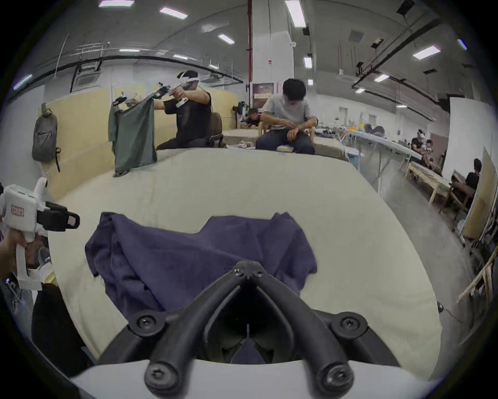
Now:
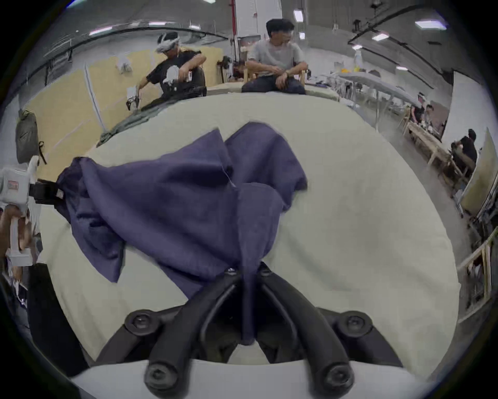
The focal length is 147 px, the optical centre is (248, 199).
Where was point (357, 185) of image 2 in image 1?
[354, 266]
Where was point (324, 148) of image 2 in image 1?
[331, 230]
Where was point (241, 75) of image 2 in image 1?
[254, 123]
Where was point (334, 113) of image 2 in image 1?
[341, 179]
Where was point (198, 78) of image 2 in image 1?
[213, 121]
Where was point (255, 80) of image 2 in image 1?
[268, 133]
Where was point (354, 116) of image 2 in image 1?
[359, 179]
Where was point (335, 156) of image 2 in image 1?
[340, 238]
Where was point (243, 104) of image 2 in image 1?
[260, 168]
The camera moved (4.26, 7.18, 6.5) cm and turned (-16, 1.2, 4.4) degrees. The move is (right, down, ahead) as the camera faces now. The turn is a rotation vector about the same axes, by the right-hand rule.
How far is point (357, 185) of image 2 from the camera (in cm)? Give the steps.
In image 1: (354, 266)
Lens distortion: too large to triangulate
Depth by eye ≈ 19.3 cm
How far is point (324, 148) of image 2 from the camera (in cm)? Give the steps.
In image 1: (331, 230)
Lens distortion: too large to triangulate
Depth by eye ≈ 26.5 cm
